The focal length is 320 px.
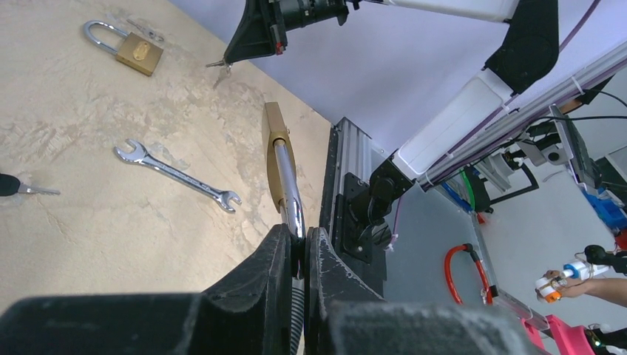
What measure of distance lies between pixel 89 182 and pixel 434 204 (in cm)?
81.7

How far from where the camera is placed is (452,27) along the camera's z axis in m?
0.658

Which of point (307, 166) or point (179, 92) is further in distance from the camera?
point (307, 166)

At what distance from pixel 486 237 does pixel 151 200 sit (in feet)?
9.905

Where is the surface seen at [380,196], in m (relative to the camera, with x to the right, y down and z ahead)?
(0.109, 0.030, 0.556)

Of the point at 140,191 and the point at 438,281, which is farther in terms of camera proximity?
the point at 438,281

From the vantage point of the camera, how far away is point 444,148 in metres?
0.488

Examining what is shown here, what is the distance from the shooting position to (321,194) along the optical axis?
0.615m

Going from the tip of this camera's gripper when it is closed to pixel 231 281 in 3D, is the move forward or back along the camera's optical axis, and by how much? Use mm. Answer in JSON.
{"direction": "back", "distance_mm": 67}

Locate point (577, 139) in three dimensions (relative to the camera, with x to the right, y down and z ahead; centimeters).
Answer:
(54.5, -8.3, 66.2)

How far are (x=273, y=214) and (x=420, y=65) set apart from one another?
487 millimetres

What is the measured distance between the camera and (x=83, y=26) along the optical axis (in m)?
0.458

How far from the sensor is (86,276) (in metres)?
0.305

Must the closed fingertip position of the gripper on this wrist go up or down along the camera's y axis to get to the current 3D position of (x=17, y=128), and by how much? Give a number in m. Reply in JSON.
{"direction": "up", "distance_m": 0.078}

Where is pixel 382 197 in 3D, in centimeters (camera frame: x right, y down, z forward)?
(11.2, 3.2, 55.3)

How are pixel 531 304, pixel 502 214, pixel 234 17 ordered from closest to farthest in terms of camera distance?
pixel 234 17 → pixel 531 304 → pixel 502 214

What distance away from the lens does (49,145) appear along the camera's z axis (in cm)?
34.7

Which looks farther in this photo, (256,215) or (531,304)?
(531,304)

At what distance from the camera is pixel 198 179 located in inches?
17.68

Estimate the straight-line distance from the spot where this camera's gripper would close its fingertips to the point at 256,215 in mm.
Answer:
346

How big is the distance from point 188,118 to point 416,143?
1.182 ft

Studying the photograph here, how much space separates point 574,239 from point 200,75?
2.836m

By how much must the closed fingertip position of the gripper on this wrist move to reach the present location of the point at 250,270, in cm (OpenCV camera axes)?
(-1.1, 0.1, -6.0)

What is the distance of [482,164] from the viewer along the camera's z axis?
140.7 centimetres

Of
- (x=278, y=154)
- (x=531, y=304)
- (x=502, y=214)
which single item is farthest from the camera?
(x=502, y=214)

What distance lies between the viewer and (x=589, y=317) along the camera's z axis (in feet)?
6.650

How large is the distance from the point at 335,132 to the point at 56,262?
605 millimetres
